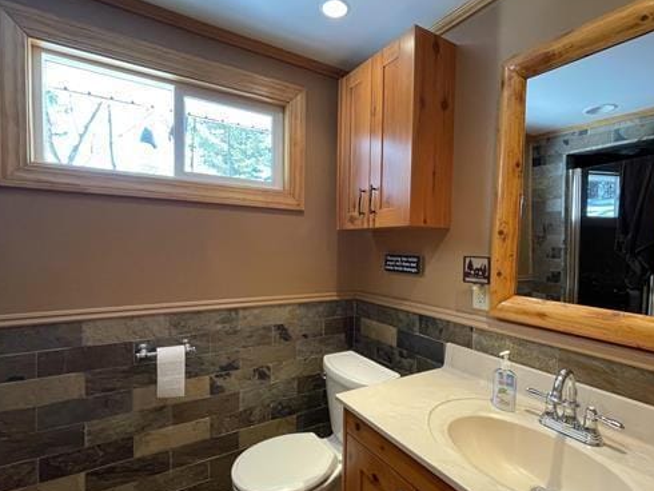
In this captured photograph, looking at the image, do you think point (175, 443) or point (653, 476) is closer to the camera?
point (653, 476)

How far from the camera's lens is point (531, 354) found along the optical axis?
126 cm

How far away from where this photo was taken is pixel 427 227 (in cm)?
162

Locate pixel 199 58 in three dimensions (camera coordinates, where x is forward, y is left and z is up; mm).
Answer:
(1821, 611, 906)

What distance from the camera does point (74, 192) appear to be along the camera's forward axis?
5.17 ft

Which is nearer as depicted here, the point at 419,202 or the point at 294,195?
the point at 419,202

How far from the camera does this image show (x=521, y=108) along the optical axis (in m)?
1.35

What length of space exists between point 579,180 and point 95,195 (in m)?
1.93

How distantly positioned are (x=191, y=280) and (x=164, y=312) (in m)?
0.19

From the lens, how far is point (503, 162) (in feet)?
4.51

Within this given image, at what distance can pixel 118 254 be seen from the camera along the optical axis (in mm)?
1656

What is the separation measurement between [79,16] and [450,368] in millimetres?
2184

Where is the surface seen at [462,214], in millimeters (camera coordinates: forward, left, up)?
(1577, -614, 137)

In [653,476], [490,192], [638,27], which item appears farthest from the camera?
[490,192]

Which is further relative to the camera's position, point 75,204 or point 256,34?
point 256,34

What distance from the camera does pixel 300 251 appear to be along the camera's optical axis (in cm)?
210

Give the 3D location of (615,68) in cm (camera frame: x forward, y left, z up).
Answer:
(110, -92, 56)

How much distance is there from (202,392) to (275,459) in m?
0.51

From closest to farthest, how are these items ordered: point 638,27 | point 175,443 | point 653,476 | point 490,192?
point 653,476 → point 638,27 → point 490,192 → point 175,443

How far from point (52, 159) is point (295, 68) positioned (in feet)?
4.13

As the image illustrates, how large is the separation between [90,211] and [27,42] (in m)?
0.68

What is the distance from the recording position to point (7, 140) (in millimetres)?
1478

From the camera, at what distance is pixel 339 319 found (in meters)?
2.20
